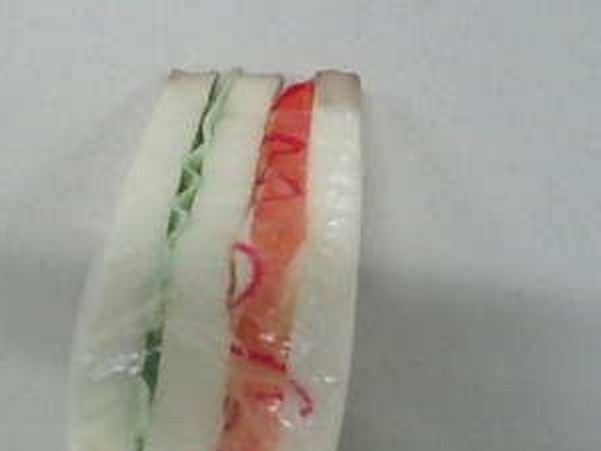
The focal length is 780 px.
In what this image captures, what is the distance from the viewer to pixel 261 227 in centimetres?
13.9

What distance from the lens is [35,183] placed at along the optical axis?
189 mm

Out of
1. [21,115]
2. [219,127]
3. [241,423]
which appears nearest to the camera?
[241,423]

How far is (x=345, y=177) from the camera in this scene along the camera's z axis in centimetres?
15.0

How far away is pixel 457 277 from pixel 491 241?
0.49 inches

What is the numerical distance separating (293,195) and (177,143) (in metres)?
0.027

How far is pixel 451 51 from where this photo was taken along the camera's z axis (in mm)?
197

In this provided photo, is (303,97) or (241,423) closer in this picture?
(241,423)

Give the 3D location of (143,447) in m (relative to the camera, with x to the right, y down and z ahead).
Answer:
(-0.025, 0.035, 0.118)

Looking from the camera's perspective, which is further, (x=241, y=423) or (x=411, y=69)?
(x=411, y=69)

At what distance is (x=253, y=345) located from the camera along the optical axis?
12.7 cm

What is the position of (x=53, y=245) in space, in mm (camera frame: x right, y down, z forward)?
(-62, 5, 191)

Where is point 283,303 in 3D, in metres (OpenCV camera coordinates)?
(-0.003, 0.013, 0.131)

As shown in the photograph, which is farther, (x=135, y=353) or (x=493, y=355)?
(x=493, y=355)

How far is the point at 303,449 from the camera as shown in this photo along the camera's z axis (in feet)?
0.398

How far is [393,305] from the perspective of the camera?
0.658 ft

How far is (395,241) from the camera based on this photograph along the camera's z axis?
19.9 cm

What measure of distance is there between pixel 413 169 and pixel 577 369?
0.228 ft

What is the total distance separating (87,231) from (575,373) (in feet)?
0.435

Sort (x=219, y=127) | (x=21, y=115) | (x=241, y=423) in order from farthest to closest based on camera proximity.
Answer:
(x=21, y=115) > (x=219, y=127) > (x=241, y=423)

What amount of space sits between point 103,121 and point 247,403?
0.311ft

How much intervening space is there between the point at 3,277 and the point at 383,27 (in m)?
0.113

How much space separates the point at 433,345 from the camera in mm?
203
